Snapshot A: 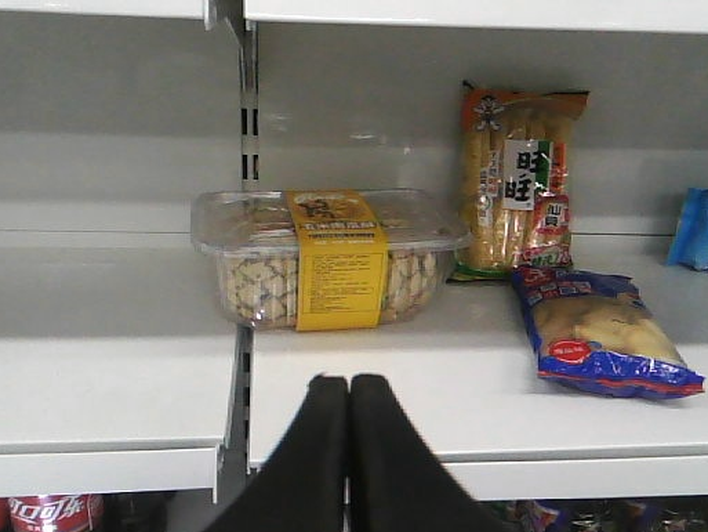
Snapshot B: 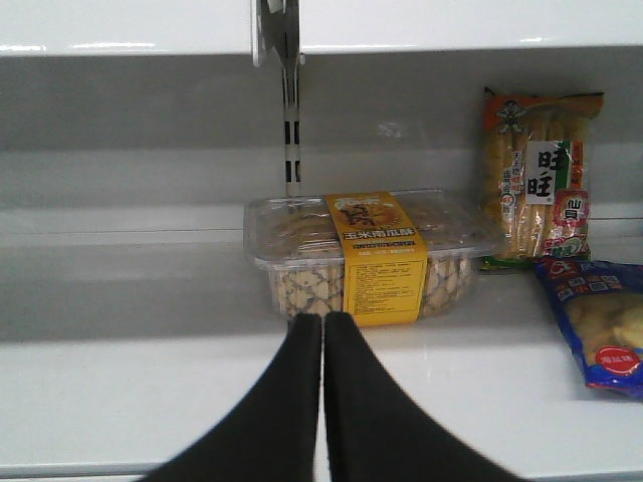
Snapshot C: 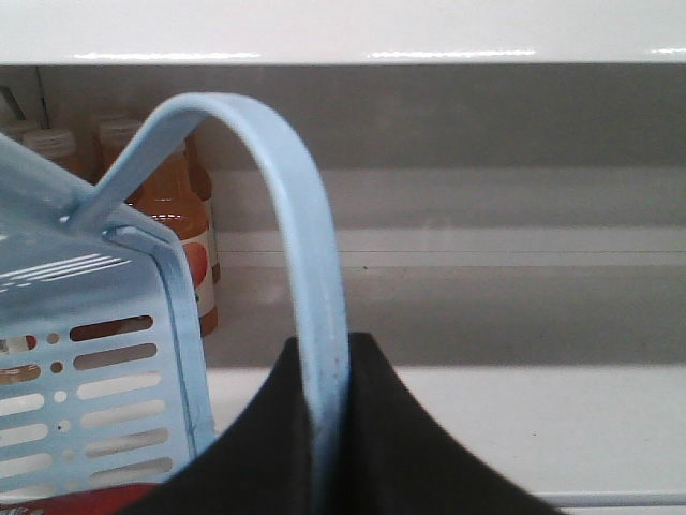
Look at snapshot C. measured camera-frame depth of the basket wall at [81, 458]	285 mm
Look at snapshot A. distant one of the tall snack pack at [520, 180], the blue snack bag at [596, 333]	the tall snack pack
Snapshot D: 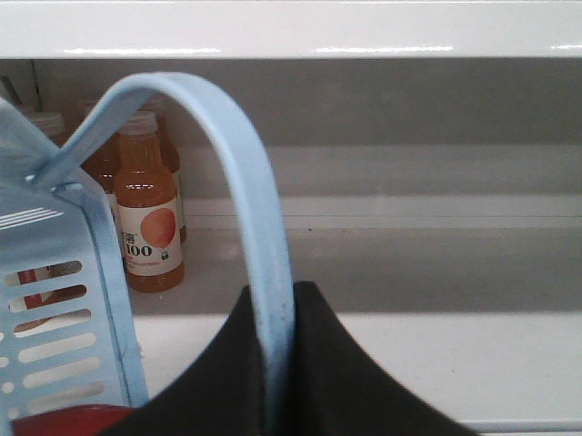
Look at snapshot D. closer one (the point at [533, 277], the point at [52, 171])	the point at [52, 171]
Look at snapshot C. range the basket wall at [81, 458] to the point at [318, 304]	259 mm
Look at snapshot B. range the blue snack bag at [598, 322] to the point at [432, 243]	153 mm
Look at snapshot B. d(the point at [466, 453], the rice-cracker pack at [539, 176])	536 mm
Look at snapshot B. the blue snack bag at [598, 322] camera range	424 mm
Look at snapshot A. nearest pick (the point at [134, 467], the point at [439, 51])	the point at [134, 467]
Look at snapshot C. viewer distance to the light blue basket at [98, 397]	280 mm
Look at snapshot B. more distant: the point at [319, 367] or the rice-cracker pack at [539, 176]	the rice-cracker pack at [539, 176]
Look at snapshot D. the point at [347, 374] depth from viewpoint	78 mm
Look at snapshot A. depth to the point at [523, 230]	691 mm
